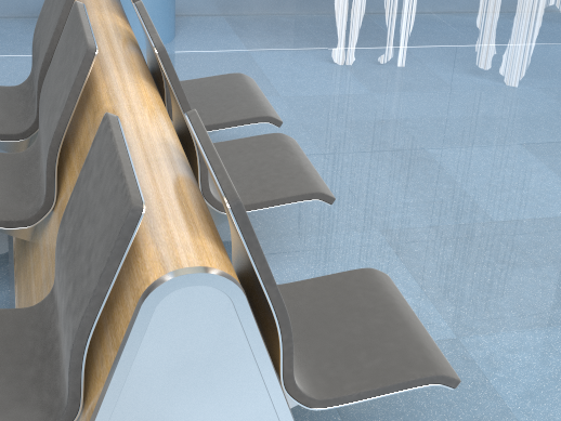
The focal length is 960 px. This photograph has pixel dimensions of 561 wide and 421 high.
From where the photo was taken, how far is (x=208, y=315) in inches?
72.8

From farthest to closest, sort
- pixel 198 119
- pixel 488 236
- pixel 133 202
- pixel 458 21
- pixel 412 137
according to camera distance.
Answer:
pixel 458 21 → pixel 412 137 → pixel 488 236 → pixel 198 119 → pixel 133 202

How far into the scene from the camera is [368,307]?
2432mm

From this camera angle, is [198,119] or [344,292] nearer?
[198,119]

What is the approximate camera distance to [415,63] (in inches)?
220

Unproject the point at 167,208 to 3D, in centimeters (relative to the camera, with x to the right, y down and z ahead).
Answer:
(-24, 0, 203)

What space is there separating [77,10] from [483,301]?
1635 millimetres

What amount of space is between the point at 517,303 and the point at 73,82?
165 cm

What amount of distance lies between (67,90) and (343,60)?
2965 millimetres

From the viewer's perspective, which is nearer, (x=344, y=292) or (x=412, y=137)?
(x=344, y=292)

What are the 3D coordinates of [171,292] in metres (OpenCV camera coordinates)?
(-0.20, 0.15, 1.80)

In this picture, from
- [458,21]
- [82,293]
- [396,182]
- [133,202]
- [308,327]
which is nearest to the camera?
[133,202]

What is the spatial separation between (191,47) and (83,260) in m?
3.76

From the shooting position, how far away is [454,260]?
11.5ft

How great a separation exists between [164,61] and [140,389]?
111 centimetres

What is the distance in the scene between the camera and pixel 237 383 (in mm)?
1945

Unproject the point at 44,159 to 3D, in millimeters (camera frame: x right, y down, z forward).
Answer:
(-684, -148, 2809)

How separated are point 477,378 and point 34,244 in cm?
141

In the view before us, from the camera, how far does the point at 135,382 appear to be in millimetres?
1877

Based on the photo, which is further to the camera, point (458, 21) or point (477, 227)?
point (458, 21)

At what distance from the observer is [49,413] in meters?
2.01

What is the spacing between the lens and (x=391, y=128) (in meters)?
4.65

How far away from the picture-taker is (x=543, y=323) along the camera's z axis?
10.4ft
